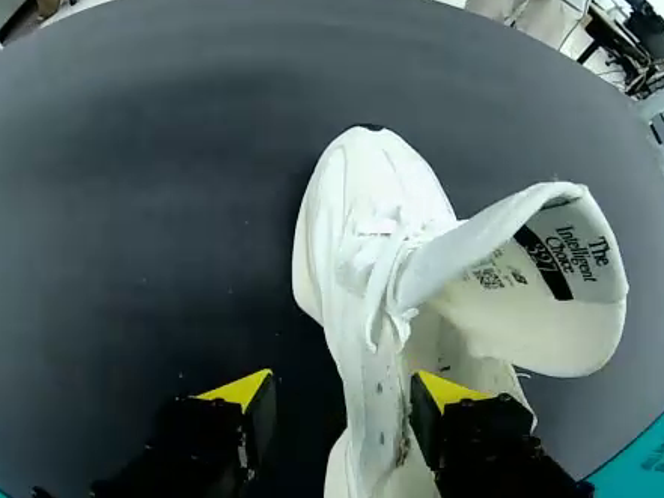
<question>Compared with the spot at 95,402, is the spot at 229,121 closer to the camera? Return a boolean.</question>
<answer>False</answer>
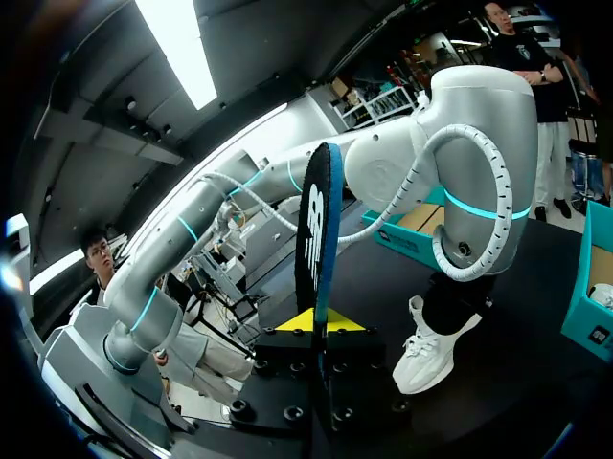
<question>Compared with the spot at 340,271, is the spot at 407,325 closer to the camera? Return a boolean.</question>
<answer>True</answer>
